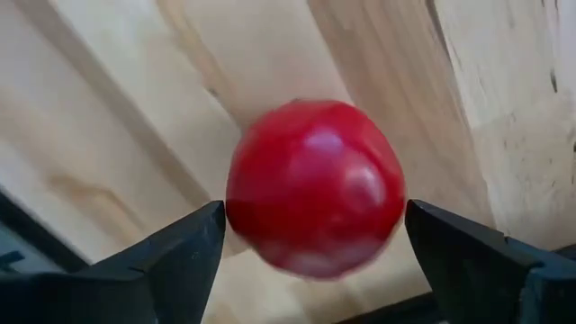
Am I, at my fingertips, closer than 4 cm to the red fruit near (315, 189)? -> yes
